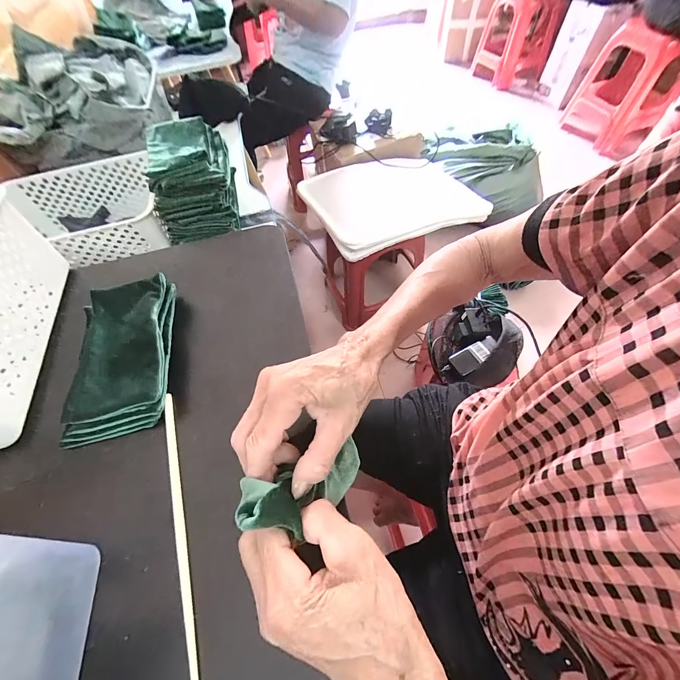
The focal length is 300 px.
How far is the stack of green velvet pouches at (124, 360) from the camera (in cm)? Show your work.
Opposite edges: (161, 273), (62, 447)
Physical size ≈ 22.2 cm
Apparent size = sqrt((161 - 62)^2 + (447 - 273)^2) = 200 px
Distance = focal length * physical size / apparent size = 300 * 22.2 / 200 = 33.3 cm
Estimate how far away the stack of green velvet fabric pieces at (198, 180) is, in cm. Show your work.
Opposite edges: (180, 119), (204, 239)
Physical size ≈ 21.2 cm
Apparent size = sqrt((204 - 180)^2 + (239 - 119)^2) = 122 px
Distance = focal length * physical size / apparent size = 300 * 21.2 / 122 = 52.1 cm
